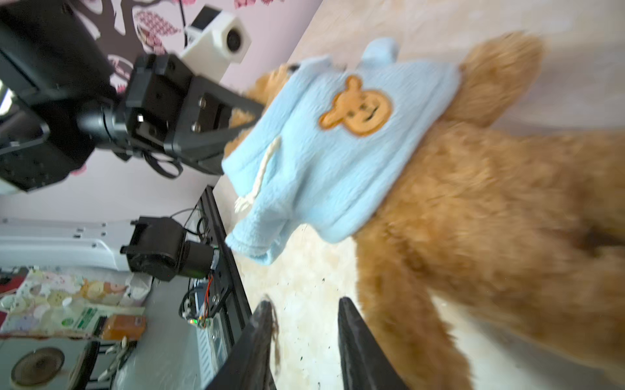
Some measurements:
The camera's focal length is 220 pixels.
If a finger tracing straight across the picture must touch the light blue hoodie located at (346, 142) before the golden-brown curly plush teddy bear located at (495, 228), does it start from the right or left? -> left
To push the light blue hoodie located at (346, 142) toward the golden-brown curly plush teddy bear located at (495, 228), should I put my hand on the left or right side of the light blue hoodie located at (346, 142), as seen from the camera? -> left
